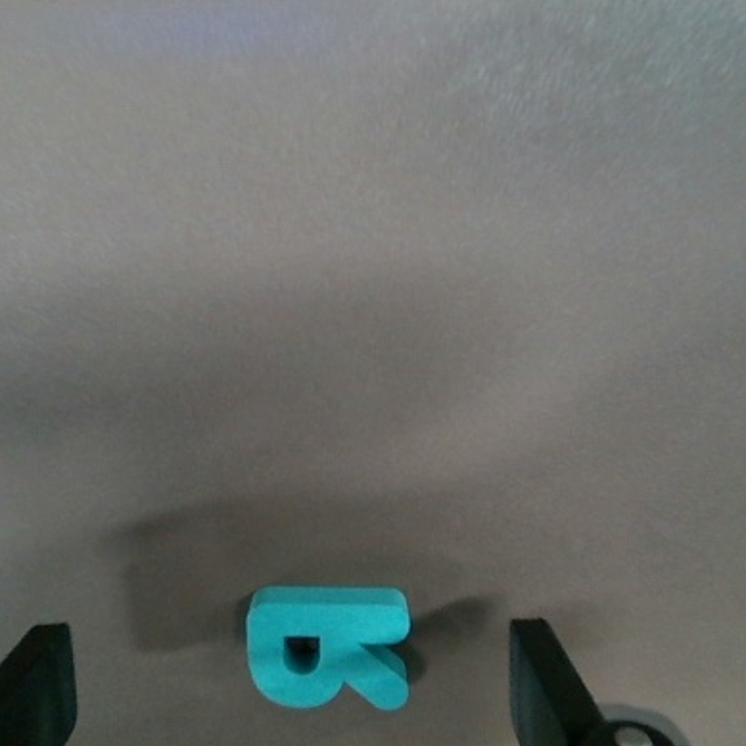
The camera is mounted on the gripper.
Query: How do I get my jaws over to the blue foam letter? Need all three directions. (in centimeters) Leave out the unit. Use signs: + is right and down and forward.
Result: [+1.1, -0.5, -0.8]
